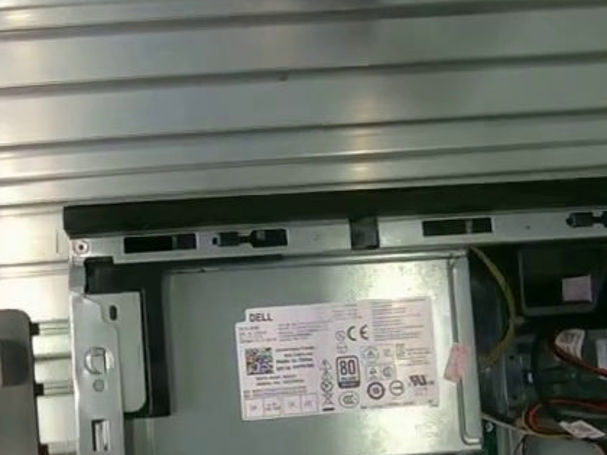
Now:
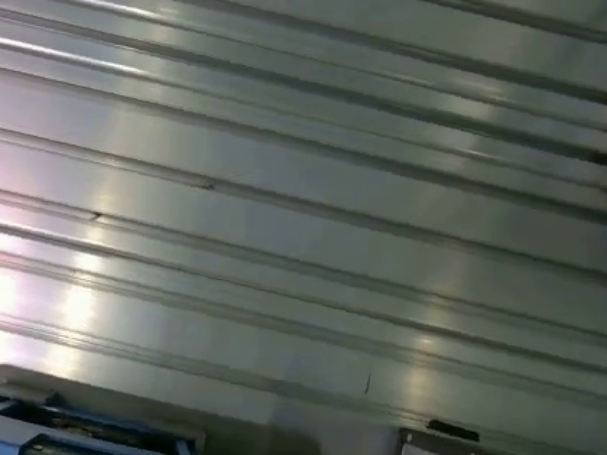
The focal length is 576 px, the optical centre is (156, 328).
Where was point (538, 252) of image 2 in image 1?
[187, 74]
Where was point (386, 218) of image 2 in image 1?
[35, 87]
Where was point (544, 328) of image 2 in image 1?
[213, 143]
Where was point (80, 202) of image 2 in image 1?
out of view
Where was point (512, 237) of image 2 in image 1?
[158, 68]
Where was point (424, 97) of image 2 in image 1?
out of view
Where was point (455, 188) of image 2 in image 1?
[93, 39]
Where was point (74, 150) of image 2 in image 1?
out of view
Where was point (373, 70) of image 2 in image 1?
out of view
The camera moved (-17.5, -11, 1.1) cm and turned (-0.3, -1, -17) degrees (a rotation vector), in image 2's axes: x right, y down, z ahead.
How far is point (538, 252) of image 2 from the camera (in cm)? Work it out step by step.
Same point in image 1: (187, 74)
Lens distortion: small
With the camera's turn undone = (187, 74) rotated by (0.3, 1, 17) degrees = (271, 92)
Disparity in x = 271 - 538 = -267 px
Pixels from centre = 271 - 156 = 115 px
Depth = (focal length * move right - pixels from centre * move ahead) / disparity = (576 * (-17.5) - 115 * 1.1) / (-267) = (-10080 - 126.5) / (-267) = -10206.5 / (-267) = 38.2 cm
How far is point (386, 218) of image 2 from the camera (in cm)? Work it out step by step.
Same point in image 1: (35, 87)
Lens distortion: small
With the camera's turn undone = (35, 87) rotated by (0.3, 1, 17) degrees = (121, 61)
Disparity in x = 121 - 386 = -265 px
Pixels from centre = 121 - 156 = -35 px
Depth = (focal length * move right - pixels from centre * move ahead) / disparity = (576 * (-17.5) - (-35) * 1.1) / (-265) = (-10080 - (-38.5)) / (-265) = -10041.5 / (-265) = 37.9 cm
